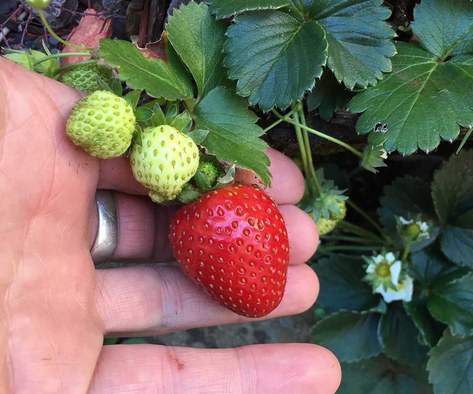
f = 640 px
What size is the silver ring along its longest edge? 1.0 inches
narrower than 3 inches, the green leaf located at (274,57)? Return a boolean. true
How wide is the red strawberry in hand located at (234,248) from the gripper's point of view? 1.3 inches
